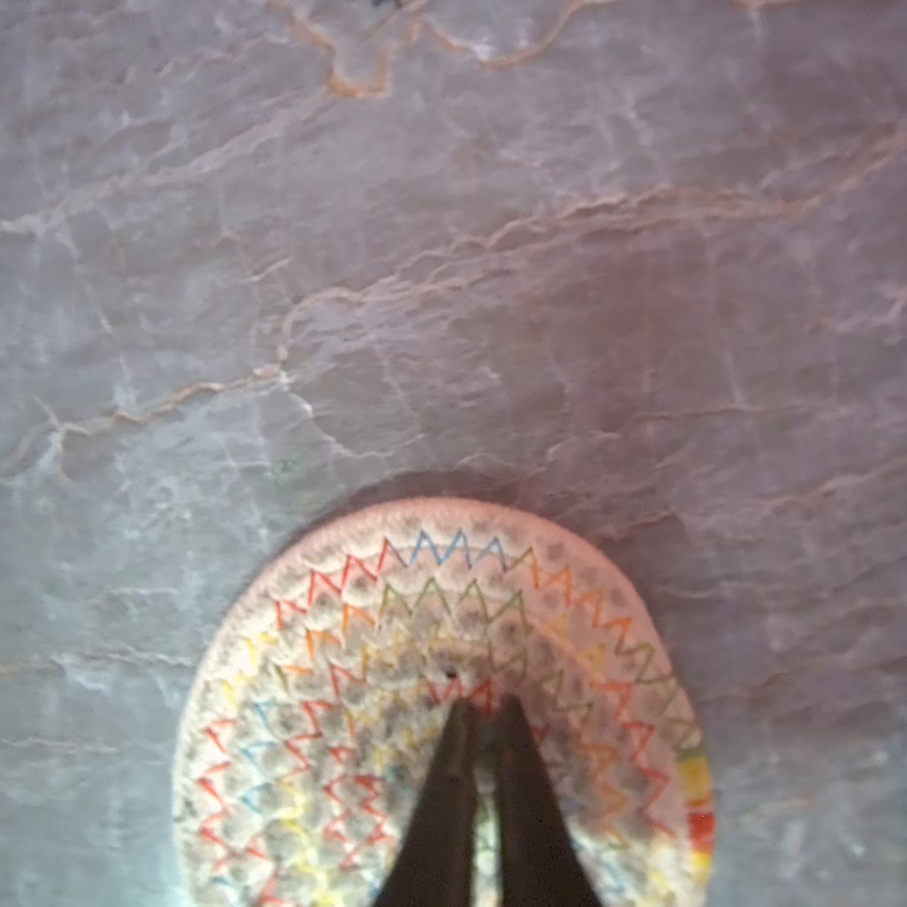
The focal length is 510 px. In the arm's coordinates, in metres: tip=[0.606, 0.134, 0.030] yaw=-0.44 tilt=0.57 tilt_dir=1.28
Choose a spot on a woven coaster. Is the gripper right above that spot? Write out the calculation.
Woven coaster: pixel (389, 628)
Going straight down, the gripper lands at: (471, 731)
Gap right in the image ≈ -0.017 m
Gap up in the image ≈ 0.016 m
Image right, in the arm's axes = (cos(yaw), sin(yaw)) = (cos(-0.44), sin(-0.44)) = (0.905, -0.426)
Image up, in the arm's axes = (-sin(yaw), cos(yaw)) = (0.426, 0.905)
Move = gap right · image right + gap up · image up = -0.017 · (0.905, -0.426) + 0.016 · (0.426, 0.905) = (-0.009, 0.022) m
Goal = tip + move = (0.606, 0.134) + (-0.009, 0.022) = (0.597, 0.156) m
Distance to move = √((-0.009)² + 0.022²) = 0.024 m
Lined up (within 0.02 m)? 0.024 ≥ 0.02, so no
